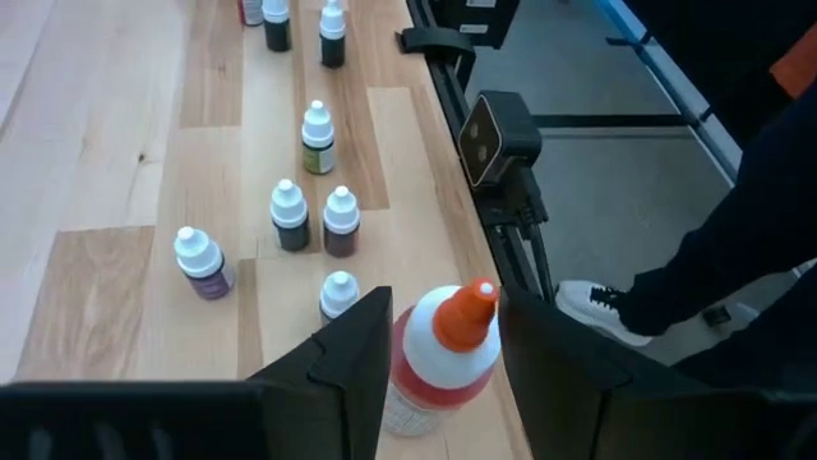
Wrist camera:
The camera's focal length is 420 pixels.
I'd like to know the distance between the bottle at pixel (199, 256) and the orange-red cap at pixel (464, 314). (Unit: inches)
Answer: 5.1 in
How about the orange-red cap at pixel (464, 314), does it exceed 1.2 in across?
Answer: no
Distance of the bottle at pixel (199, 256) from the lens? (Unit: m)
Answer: 0.177 m
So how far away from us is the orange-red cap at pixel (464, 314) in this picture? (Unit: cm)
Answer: 10.2 cm
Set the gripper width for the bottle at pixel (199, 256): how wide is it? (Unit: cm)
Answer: 1.8 cm
